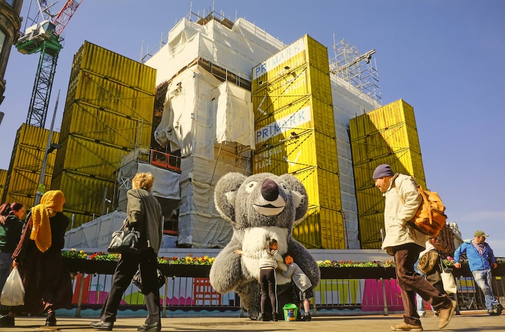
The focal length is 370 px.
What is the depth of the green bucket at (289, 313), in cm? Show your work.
Endpoints: (290, 303), (290, 321)
Physical span ≈ 24.9 cm
Span in pixels = 321 - 303 = 18 px
Distance = focal length * physical span / span in pixels = 370 * 24.9 / 18 = 511.8 cm
